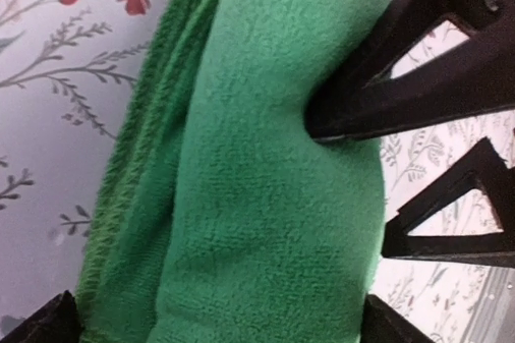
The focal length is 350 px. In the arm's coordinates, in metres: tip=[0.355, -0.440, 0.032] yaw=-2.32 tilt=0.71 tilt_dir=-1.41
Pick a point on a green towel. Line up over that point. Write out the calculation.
Green towel: at (269, 248)
Where the gripper would land: (216, 317)
Offset right in the picture ≈ 0.004 m
Offset up in the picture ≈ 0.025 m
Picture right, in the arm's axes = (cos(yaw), sin(yaw)) = (cos(-2.32), sin(-2.32)) = (-0.681, -0.732)
Picture up, in the arm's axes = (-sin(yaw), cos(yaw)) = (0.732, -0.681)
Move = offset right · picture right + offset up · picture up = 0.004 · (-0.681, -0.732) + 0.025 · (0.732, -0.681) = (0.016, -0.020) m
Goal = tip + move = (0.355, -0.440) + (0.016, -0.020) = (0.371, -0.460) m
Distance to move = √(0.016² + (-0.020)²) = 0.026 m
Already lined up (within 0.02 m)? 0.026 ≥ 0.02, so no
